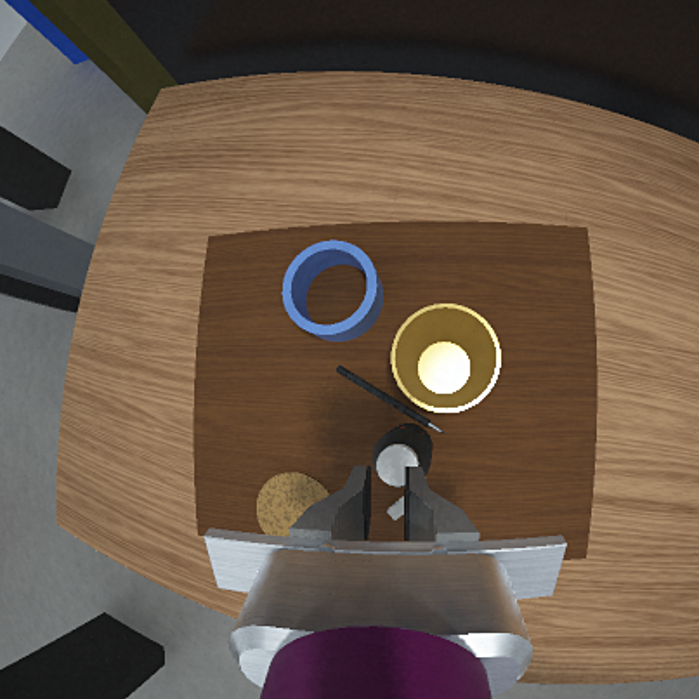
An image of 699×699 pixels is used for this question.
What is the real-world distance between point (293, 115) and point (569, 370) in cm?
46.6

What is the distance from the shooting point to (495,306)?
39.9 cm

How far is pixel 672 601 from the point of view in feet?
1.012

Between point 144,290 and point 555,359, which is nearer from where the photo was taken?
point 555,359

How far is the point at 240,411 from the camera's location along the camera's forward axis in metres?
0.445

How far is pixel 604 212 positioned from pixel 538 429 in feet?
0.858

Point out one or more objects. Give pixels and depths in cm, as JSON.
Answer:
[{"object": "USB stick", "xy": [396, 509], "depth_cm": 38.7}, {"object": "pen", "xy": [387, 399], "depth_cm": 40.3}, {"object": "cup", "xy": [446, 358], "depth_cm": 39.9}, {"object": "coaster", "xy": [287, 500], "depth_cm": 41.8}, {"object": "bottle", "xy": [401, 453], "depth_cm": 28.4}]

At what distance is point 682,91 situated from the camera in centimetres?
33.1

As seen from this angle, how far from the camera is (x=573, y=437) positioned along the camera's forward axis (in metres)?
0.365

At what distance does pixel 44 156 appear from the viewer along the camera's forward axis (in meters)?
1.377

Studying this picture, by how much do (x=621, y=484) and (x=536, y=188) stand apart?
34.5cm

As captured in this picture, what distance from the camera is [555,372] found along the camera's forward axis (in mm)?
377

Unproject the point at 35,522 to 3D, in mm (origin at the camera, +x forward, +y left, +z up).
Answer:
(1388, 1484, -761)

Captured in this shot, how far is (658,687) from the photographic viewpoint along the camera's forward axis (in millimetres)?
772

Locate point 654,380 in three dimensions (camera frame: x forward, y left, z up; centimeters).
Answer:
(35.2, -32.8, -3.1)

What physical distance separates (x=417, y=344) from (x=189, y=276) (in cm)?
30.2
